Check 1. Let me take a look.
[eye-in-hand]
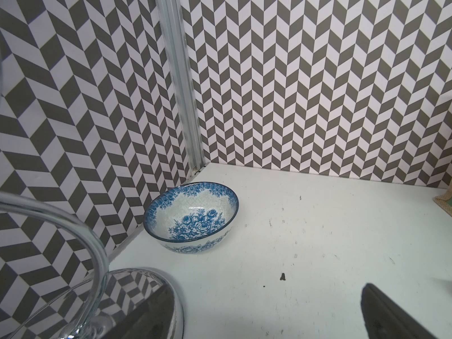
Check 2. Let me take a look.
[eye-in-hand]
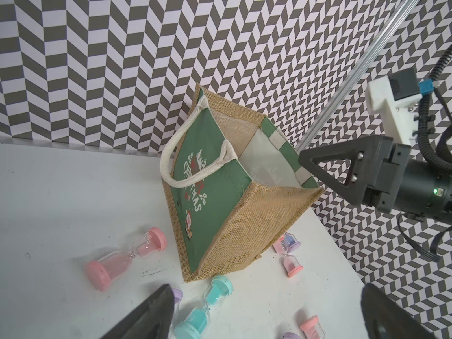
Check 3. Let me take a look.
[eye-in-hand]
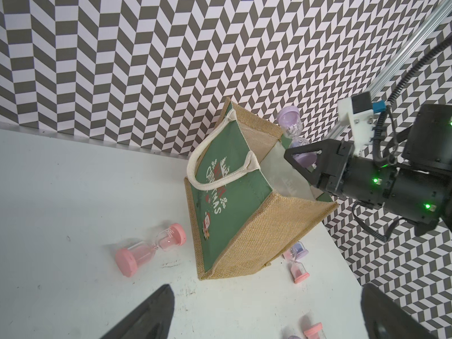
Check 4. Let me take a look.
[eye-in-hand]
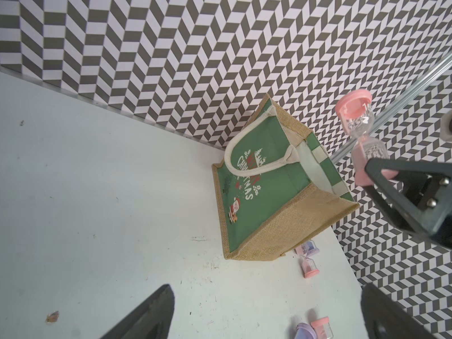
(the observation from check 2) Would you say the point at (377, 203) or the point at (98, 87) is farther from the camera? the point at (98, 87)
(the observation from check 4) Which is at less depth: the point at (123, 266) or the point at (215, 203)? the point at (123, 266)
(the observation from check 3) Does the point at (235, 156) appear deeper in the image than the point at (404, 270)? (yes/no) no
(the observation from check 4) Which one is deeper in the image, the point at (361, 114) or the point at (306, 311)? the point at (306, 311)
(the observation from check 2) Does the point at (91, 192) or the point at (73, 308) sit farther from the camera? the point at (91, 192)
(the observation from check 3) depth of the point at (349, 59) approximately 54.6 cm
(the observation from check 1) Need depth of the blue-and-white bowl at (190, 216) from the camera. approximately 35.6 cm
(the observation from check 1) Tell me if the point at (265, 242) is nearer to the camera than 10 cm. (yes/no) no
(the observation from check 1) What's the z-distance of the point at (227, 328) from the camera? approximately 20.1 cm
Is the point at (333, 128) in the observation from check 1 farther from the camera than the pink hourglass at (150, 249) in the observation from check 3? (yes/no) yes
